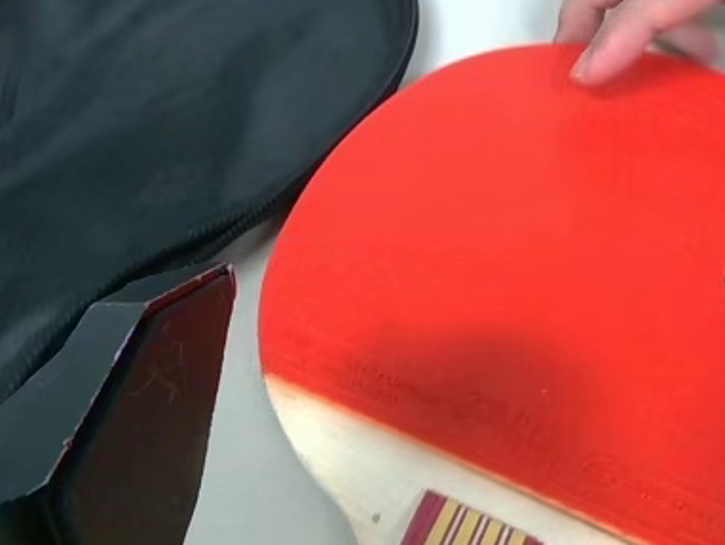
the spot at (185, 359)/the spot at (701, 63) closer to camera: the spot at (185, 359)
the spot at (486, 183)/the spot at (90, 409) farther from lens: the spot at (486, 183)
front-most of the spot at (604, 411), the spot at (340, 130): the spot at (604, 411)
